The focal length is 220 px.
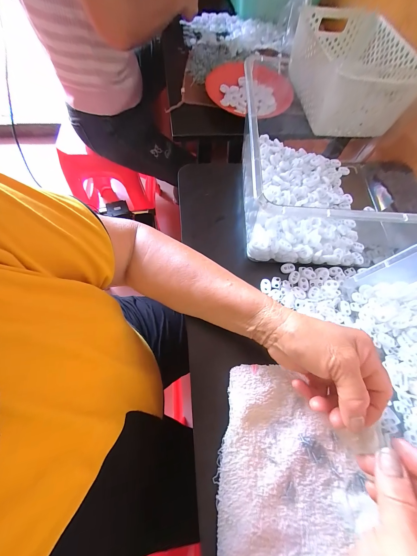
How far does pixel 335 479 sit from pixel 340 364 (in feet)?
0.49

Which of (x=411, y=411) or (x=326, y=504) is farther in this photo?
(x=411, y=411)

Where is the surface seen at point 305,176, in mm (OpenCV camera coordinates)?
(180, -190, 406)

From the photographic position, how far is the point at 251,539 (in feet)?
0.66

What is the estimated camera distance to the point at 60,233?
19.5 cm

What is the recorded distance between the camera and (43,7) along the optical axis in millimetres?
455

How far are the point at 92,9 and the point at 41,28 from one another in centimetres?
14.0

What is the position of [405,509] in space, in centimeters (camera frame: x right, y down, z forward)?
(13.4, 15.7, 14.8)

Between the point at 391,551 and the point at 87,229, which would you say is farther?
the point at 87,229

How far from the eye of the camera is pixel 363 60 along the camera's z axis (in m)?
0.57

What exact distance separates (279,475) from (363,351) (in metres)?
0.15

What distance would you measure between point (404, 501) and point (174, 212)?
1438mm

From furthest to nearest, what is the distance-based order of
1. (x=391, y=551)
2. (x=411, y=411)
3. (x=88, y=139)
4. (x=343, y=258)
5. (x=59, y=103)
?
(x=88, y=139)
(x=59, y=103)
(x=343, y=258)
(x=411, y=411)
(x=391, y=551)

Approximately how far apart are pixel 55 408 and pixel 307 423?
0.831ft

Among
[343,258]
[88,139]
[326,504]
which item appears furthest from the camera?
[88,139]

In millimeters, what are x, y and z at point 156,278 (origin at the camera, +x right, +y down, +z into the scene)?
(-65, 1, 272)

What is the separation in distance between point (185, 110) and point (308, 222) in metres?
0.43

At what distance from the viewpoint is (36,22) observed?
469 mm

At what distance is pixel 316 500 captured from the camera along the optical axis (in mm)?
222

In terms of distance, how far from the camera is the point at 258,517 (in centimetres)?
20.9

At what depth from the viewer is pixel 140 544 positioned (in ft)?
1.24

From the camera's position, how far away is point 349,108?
437mm
